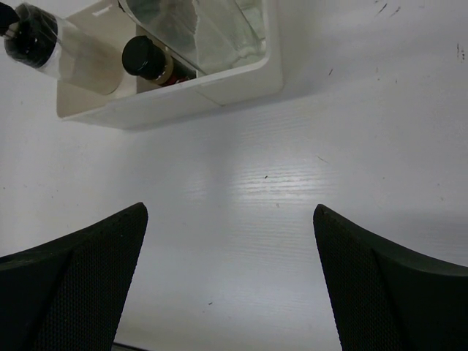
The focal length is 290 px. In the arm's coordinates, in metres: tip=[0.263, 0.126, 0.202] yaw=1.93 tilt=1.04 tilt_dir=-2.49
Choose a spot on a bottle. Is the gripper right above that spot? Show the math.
Bottle: pixel (41, 40)
Spot straight below the gripper: (312, 206)
Offset right in the picture ≈ -0.230 m
Offset up in the picture ≈ 0.167 m
Picture right, in the arm's axes = (cos(yaw), sin(yaw)) = (cos(1.93), sin(1.93)) = (-0.352, 0.936)
Picture up, in the arm's axes = (-sin(yaw), cos(yaw)) = (-0.936, -0.352)
Move = offset right * picture right + offset up * picture up = -0.230 * (-0.352, 0.936) + 0.167 * (-0.936, -0.352) = (-0.075, -0.274) m
New position = tip + move = (0.263, 0.126) + (-0.075, -0.274) = (0.188, -0.148) m
Length of the move = sqrt((-0.075)^2 + (-0.274)^2) = 0.284 m
Lined up (within 0.02 m)? 0.284 >= 0.02, so no
